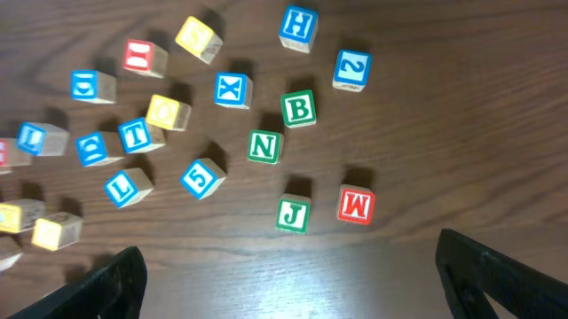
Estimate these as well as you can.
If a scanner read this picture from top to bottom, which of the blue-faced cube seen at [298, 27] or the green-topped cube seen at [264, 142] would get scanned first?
the blue-faced cube
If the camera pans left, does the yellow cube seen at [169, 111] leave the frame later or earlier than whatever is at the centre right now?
later
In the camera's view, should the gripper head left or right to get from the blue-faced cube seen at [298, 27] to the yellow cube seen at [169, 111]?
left
